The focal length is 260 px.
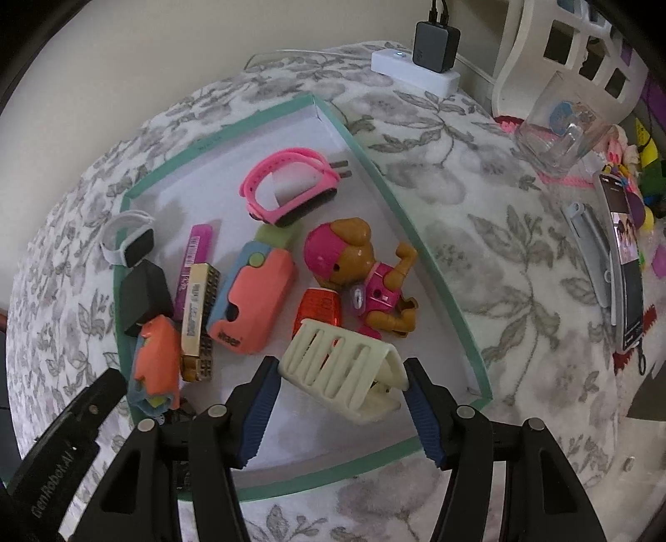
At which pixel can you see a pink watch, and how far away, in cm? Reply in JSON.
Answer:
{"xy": [287, 192], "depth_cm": 16.5}

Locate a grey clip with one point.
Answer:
(590, 249)

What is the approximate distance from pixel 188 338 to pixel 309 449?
10.6 cm

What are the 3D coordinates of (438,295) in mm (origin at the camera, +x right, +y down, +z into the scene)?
(63, 1, 151)

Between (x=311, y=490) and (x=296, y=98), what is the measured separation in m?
0.329

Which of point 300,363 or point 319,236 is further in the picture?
point 319,236

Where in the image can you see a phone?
(627,259)

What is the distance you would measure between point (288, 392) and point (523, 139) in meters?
0.353

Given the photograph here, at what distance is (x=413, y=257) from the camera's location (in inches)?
5.35

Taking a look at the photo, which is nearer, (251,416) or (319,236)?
(251,416)

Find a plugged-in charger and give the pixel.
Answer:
(433, 45)

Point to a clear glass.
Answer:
[558,124]

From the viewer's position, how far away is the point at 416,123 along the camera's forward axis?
211 mm

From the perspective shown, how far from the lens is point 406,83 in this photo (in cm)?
23.7

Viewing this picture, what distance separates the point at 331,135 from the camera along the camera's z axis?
0.208 metres

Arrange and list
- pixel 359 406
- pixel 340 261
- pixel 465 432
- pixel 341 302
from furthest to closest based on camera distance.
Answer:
pixel 341 302
pixel 340 261
pixel 359 406
pixel 465 432

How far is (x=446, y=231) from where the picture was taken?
0.571ft

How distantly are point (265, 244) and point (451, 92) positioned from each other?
0.970ft

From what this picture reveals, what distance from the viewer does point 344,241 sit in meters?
0.135

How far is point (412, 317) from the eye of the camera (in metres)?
0.134

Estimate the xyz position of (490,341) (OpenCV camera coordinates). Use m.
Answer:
(0.104, 0.032, 0.150)

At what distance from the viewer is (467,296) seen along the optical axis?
160mm
